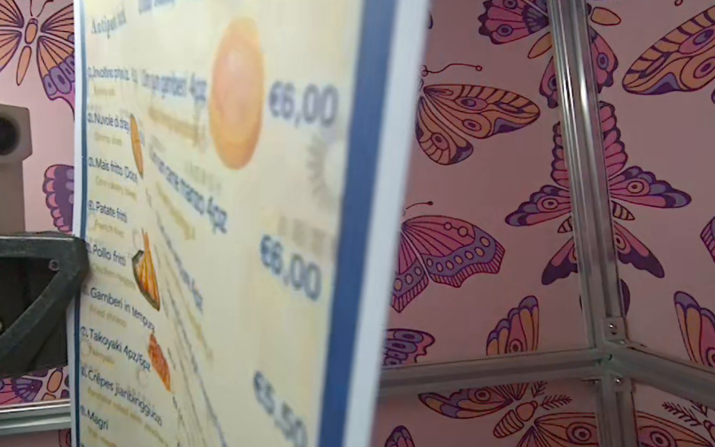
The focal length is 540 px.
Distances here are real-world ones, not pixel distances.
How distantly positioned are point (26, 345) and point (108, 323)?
6.5 centimetres

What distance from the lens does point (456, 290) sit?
80.3cm

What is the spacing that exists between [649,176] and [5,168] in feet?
2.344

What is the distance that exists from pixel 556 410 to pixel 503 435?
79 millimetres

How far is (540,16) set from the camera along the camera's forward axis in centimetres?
83.0

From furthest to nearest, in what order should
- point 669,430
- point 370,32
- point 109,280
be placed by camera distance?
point 669,430 → point 109,280 → point 370,32

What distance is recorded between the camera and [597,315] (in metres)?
0.823

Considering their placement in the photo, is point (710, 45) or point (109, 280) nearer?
point (109, 280)

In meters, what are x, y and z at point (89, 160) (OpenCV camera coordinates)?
(-0.097, -0.021, 0.179)

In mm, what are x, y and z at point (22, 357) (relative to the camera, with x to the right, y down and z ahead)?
(-143, 55, 207)

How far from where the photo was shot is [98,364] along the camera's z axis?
0.186 m

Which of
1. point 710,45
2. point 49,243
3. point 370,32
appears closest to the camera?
point 370,32

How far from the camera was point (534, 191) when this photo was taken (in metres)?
0.828

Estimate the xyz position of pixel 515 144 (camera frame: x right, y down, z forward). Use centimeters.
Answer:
(20.6, -10.5, 82.2)

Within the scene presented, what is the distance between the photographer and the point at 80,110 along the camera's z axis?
0.178 m

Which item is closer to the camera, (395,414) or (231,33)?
(231,33)

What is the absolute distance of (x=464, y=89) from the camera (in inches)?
31.76

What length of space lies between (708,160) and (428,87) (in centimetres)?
31.0

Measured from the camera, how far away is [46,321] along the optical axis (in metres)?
0.204

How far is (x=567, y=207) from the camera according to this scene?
2.748 ft

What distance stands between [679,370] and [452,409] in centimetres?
25.3

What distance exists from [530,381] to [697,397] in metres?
0.173

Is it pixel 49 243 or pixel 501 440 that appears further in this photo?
pixel 501 440
